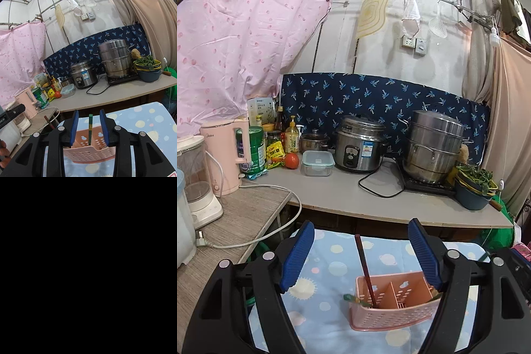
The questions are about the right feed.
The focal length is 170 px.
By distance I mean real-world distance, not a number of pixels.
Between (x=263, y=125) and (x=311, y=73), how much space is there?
43.7cm

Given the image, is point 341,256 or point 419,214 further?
point 419,214

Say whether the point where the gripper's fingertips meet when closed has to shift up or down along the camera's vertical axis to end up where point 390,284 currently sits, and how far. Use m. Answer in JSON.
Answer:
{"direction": "down", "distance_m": 0.146}

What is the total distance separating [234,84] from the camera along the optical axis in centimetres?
53.1

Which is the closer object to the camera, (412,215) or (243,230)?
(243,230)

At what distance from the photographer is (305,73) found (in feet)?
2.919

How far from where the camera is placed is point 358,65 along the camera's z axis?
938mm

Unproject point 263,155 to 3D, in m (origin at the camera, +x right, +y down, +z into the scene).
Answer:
(-0.397, -0.092, 0.655)

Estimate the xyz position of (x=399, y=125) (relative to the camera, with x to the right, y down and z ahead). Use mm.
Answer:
(282, -327, 987)

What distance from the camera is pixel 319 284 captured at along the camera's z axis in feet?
1.081

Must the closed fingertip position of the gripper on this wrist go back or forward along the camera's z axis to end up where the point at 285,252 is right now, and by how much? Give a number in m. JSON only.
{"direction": "back", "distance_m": 0.053}

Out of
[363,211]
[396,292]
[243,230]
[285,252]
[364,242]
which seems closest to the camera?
[285,252]

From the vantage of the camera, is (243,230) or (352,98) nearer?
(243,230)

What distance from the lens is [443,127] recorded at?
0.614 meters

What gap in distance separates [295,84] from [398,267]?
112.5 cm

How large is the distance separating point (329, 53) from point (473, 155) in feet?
3.922

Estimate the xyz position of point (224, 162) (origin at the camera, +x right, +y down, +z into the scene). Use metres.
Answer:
(-0.425, -0.046, 0.424)

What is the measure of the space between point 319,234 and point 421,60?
119.9 cm

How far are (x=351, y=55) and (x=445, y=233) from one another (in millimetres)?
1226

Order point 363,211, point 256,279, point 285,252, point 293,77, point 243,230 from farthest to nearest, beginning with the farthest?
point 293,77 → point 363,211 → point 243,230 → point 285,252 → point 256,279

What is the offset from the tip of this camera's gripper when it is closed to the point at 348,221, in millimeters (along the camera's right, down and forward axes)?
(-25, 136, 487)

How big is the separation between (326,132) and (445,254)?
1088mm

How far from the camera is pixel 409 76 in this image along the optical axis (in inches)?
37.03

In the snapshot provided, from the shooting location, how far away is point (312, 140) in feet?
2.985

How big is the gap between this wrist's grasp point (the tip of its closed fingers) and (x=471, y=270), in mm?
91

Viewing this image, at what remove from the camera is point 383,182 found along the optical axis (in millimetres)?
785

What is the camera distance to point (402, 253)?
1.458ft
